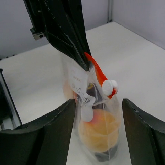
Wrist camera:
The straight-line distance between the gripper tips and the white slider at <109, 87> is 30 millimetres.
